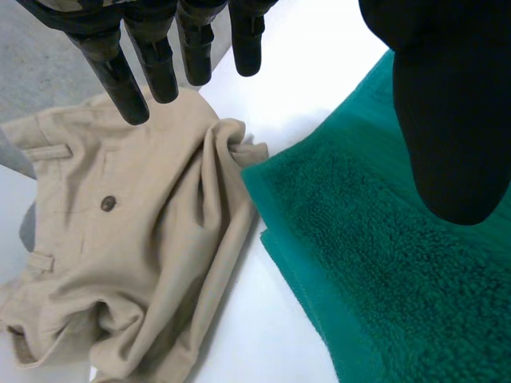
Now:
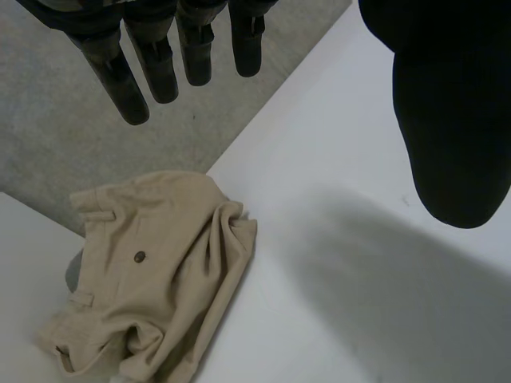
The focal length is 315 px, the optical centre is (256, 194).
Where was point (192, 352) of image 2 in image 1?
[189, 334]
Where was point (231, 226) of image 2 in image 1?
[232, 152]
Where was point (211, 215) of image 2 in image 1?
[201, 139]
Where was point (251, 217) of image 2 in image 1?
[256, 141]
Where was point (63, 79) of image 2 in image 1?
out of view
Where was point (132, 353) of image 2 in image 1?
[107, 332]
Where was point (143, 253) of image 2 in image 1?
[112, 198]
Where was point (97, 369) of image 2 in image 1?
[58, 359]
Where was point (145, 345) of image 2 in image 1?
[122, 325]
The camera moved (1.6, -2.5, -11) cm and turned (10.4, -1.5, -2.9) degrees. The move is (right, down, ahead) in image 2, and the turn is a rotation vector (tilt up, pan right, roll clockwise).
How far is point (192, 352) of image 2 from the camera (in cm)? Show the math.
Same point in image 1: (189, 334)
Lens distortion: small
Corrected for the turn = (189, 334) rotated by (-10.4, 1.5, 2.9) degrees = (182, 404)
Parallax in y = 404 − 352 = 52 px
Pixels from centre = 404 − 194 = 210 px
Depth = (focal length × move down − pixels from centre × move ahead) / parallax = (315 × (-2.5) − 210 × (-11)) / 52 = (-787.5 − (-2310)) / 52 = 1522.5 / 52 = 29.3 cm
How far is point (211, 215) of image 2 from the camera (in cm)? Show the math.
Same point in image 1: (201, 139)
Lens distortion: small
Corrected for the turn = (201, 139) rotated by (-10.4, 1.5, 2.9) degrees = (212, 194)
Parallax in y = 194 − 215 = -21 px
Pixels from centre = 194 − 194 = 0 px
Depth = (focal length × move down − pixels from centre × move ahead) / parallax = (315 × (-2.5) − 0 × (-11)) / (-21) = (-787.5 − 0) / (-21) = -787.5 / (-21) = 37.5 cm
